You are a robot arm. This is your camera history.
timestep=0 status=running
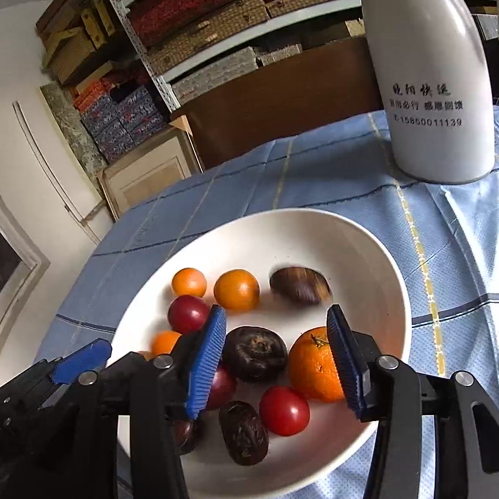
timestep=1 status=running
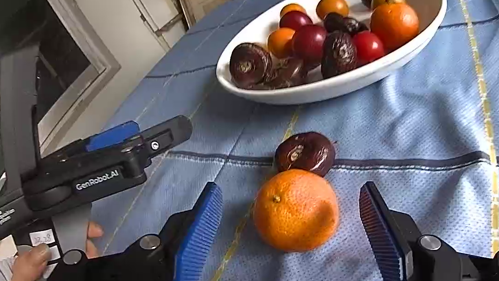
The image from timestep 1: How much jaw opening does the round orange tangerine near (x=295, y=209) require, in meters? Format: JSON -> {"estimate_m": 0.046}
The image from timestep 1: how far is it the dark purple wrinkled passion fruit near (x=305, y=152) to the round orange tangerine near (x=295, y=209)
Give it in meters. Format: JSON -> {"estimate_m": 0.055}
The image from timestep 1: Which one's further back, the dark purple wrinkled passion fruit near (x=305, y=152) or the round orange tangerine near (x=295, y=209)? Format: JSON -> {"estimate": "dark purple wrinkled passion fruit"}
